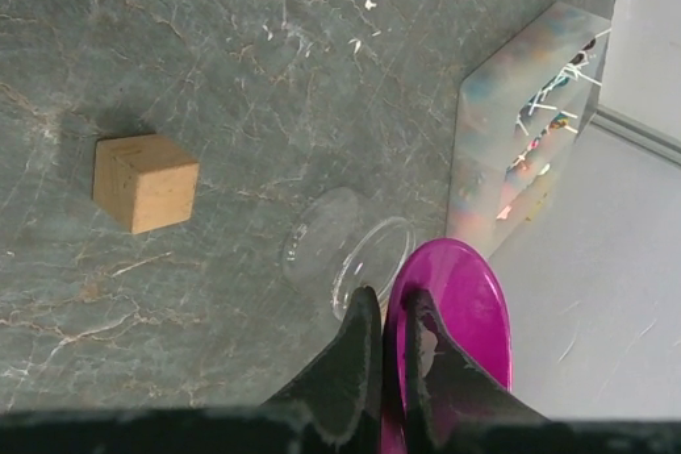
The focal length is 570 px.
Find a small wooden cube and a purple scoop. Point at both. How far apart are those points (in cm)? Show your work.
Small wooden cube: at (145, 178), depth ≈ 22.5 cm
Purple scoop: at (446, 270), depth ≈ 15.2 cm
Difference in the image plane ≈ 11.8 cm
Depth difference = 22.5 - 15.2 = 7.3 cm
Straight-line distance = √(difference in the image plane² + depth difference²) = √(11.8² + 7.3²) = 13.9 cm
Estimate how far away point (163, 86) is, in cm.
24.6
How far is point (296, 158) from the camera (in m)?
0.350
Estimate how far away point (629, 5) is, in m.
0.728
